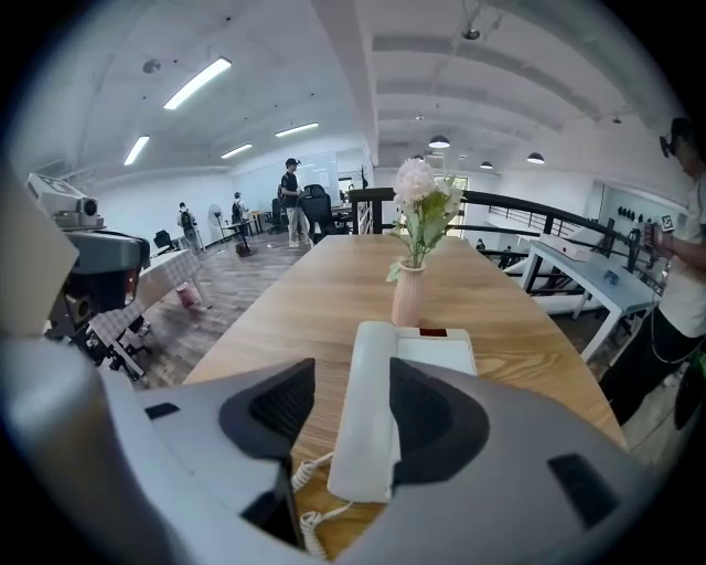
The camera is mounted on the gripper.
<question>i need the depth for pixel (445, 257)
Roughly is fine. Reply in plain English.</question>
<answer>Pixel (445, 257) sits about 61cm away.</answer>
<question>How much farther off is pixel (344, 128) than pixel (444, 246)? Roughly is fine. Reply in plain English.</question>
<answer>Something like 316cm.</answer>
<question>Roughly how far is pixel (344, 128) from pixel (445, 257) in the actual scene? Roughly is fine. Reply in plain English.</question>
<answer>Around 548cm.</answer>
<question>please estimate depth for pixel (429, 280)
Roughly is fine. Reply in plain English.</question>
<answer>47cm.</answer>
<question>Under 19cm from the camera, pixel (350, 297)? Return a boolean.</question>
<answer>false</answer>
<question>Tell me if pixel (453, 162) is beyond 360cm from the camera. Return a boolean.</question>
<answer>true</answer>
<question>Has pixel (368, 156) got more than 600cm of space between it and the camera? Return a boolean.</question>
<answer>false</answer>
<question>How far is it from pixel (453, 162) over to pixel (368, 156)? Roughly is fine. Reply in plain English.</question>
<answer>Best guess: 335cm.</answer>
